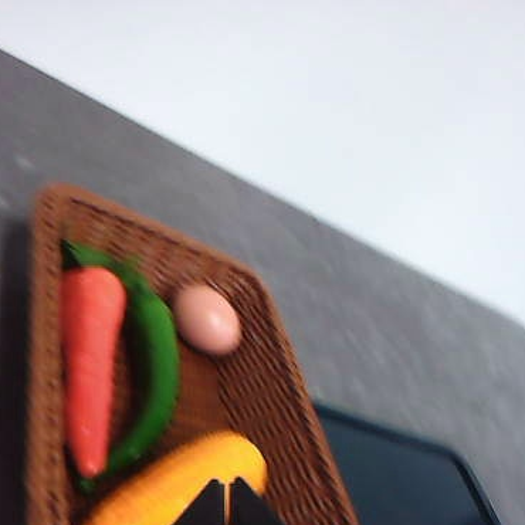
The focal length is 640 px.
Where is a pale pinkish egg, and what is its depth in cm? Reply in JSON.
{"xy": [207, 321], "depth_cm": 47.1}
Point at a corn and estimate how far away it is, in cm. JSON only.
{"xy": [162, 500], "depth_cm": 31.2}
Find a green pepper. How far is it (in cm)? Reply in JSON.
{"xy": [153, 375], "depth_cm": 39.7}
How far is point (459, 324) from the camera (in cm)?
98.2
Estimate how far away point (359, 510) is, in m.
0.50
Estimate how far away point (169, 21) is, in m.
0.69
